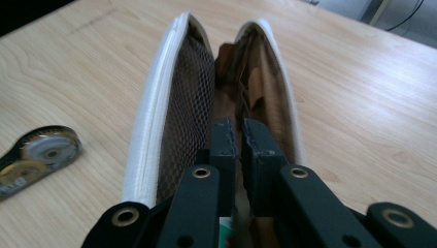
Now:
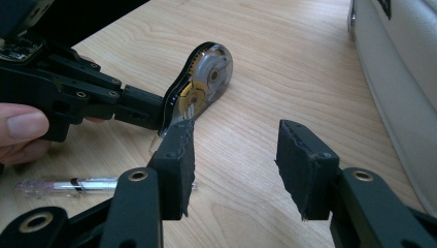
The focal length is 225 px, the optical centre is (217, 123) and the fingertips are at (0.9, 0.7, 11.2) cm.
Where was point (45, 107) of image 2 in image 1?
out of view
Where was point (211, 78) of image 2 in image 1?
[48, 156]
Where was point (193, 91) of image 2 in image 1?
[21, 167]
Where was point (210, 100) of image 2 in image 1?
[51, 170]
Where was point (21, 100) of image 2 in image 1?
out of view
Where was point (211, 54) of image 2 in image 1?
[52, 137]
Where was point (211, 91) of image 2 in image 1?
[54, 163]
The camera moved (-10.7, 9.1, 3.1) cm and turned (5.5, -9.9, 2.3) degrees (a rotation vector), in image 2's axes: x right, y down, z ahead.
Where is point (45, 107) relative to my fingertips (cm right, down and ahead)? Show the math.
Same point in image 1: out of view, so can't triangulate
Depth by eye ~ 14.2 cm
Right of the camera = (x - centre x) * depth / focal length = (45 - 217) * 14.2 / 225 = -10.9 cm
Down from the camera = (y - centre y) * depth / focal length = (107 - 123) * 14.2 / 225 = -1.0 cm
From the fingertips = (right, down, depth) - fingertips = (-10.9, -1.0, 14.2) - (0.9, 0.7, 11.2) = (-11.8, -1.7, 3.0) cm
Is that point where the fingertips would close? no
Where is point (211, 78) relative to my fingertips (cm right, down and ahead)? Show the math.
Same point in image 1: (48, 156)
Lens distortion: small
With the camera's turn undone = (48, 156) rotated by (-5.5, 9.9, -2.3) degrees = (102, 179)
Disparity in x = 102 - 211 = -109 px
Pixels from centre = 102 - 217 = -115 px
Depth = (focal length * move right - pixels from centre * move ahead) / disparity = (225 * (-10.7) - (-115) * 3.1) / (-109) = (-2407.5 - (-356.5)) / (-109) = -2051 / (-109) = 18.8 cm
Right of the camera = (x - centre x) * depth / focal length = (211 - 217) * 18.8 / 225 = -0.5 cm
Down from the camera = (y - centre y) * depth / focal length = (78 - 123) * 18.8 / 225 = -3.8 cm
From the fingertips = (right, down, depth) - fingertips = (-0.5, -3.8, 18.8) - (0.9, 0.7, 11.2) = (-1.4, -4.5, 7.6) cm
Is that point where the fingertips would close? no
